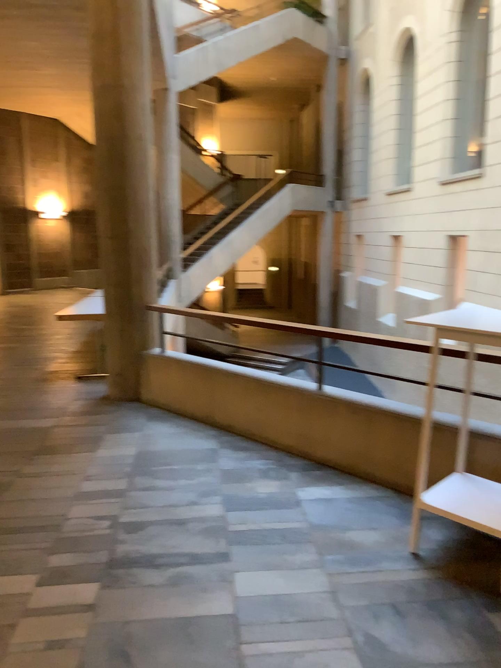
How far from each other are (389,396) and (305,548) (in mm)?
1161

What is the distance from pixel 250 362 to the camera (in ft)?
14.8

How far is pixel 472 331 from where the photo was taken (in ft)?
7.94

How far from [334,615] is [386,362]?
1.66 metres

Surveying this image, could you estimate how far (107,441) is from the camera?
421 centimetres

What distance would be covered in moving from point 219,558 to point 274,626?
1.72 ft

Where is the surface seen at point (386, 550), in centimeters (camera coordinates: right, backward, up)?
(68, -277, -112)

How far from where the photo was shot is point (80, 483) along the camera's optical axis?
11.5ft

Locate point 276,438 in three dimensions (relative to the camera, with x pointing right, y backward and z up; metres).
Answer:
(0.20, -4.05, -0.82)

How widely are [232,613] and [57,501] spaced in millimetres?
1451

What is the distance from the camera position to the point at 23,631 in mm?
2221

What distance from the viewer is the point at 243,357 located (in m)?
4.62

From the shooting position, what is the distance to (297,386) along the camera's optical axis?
389 centimetres

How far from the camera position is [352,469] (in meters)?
3.65

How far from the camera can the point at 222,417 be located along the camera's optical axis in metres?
4.43

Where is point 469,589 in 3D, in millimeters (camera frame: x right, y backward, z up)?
(980, -2467, -1171)

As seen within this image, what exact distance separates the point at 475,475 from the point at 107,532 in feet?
6.63

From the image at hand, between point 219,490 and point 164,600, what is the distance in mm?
1042
